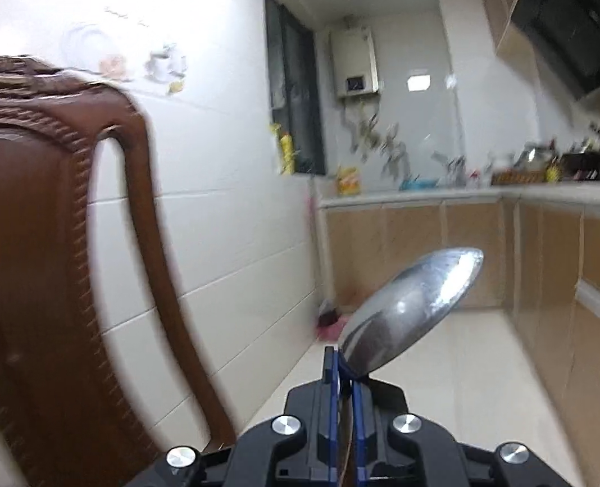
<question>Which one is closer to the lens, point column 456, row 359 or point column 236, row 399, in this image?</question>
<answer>point column 236, row 399</answer>
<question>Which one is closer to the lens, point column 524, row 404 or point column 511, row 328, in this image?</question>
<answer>point column 524, row 404</answer>
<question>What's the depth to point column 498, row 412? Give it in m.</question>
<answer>1.008 m</answer>
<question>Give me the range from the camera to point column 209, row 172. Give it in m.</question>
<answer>1.175 m</answer>
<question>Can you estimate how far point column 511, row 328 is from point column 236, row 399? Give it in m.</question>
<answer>1.525 m</answer>
